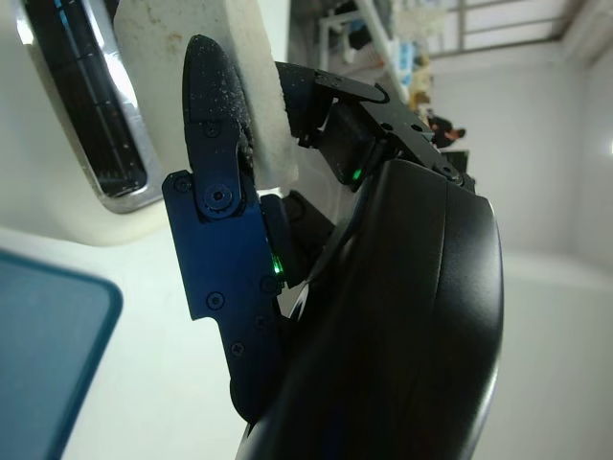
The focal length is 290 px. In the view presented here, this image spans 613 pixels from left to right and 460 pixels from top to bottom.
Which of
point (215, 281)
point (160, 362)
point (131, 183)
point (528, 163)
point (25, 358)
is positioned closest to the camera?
point (215, 281)

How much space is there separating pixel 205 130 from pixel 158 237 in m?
0.334

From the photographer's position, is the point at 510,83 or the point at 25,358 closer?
the point at 25,358

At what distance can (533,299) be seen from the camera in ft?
8.752

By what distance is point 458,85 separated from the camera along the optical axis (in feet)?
12.842

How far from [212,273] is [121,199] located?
137mm

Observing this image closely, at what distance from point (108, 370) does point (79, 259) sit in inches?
5.43

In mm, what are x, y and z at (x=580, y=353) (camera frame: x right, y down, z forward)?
(2464, 1108, 2406)

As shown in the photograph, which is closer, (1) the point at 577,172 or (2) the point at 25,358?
(2) the point at 25,358

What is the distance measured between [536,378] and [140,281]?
3.417 meters

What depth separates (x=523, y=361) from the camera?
2571 millimetres

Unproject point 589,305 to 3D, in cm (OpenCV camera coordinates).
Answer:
(258.8, 70.7, 246.3)

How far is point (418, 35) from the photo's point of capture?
144.5 centimetres

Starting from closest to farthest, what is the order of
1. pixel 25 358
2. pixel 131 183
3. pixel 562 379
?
1. pixel 131 183
2. pixel 25 358
3. pixel 562 379

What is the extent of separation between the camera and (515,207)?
325.4 centimetres

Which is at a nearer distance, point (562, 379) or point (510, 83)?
point (562, 379)

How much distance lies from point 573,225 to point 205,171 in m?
4.161

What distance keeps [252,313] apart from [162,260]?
349 mm

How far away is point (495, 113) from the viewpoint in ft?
11.865

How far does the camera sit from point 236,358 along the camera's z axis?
0.218ft

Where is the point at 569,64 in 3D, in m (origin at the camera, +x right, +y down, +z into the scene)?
(3.331, -1.953, 3.381)

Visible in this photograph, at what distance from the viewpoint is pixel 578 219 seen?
2990 millimetres

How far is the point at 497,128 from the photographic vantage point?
355.8 cm
